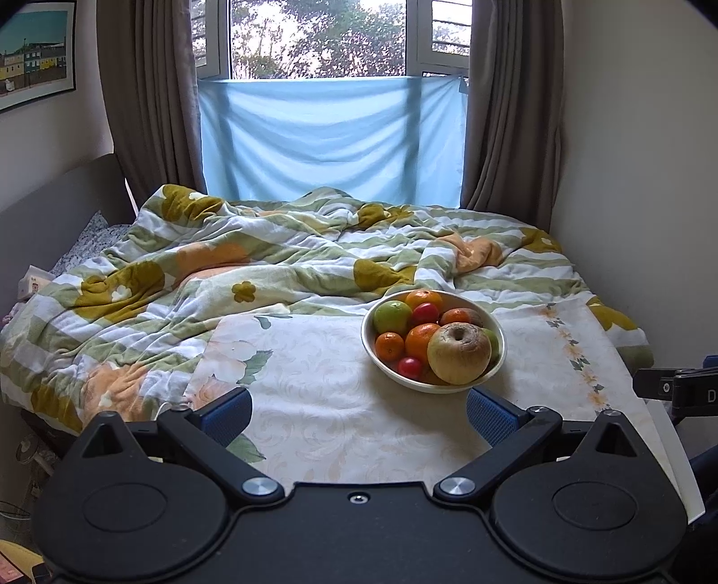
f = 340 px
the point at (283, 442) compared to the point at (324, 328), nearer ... the point at (283, 442)
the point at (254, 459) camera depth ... 317 mm
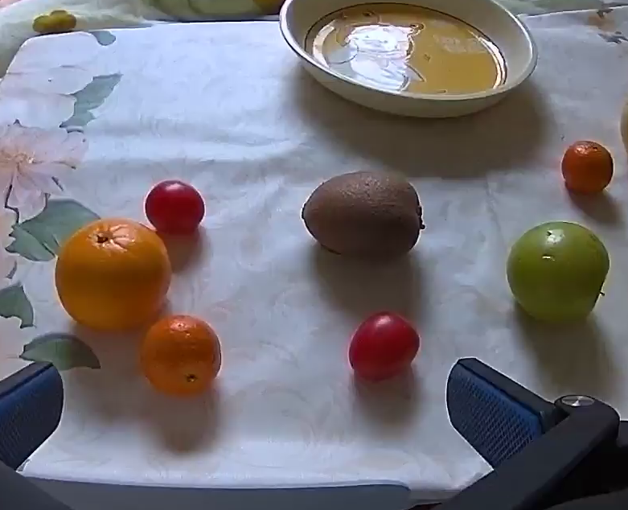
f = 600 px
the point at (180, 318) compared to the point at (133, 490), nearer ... the point at (133, 490)
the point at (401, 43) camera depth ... 451 mm
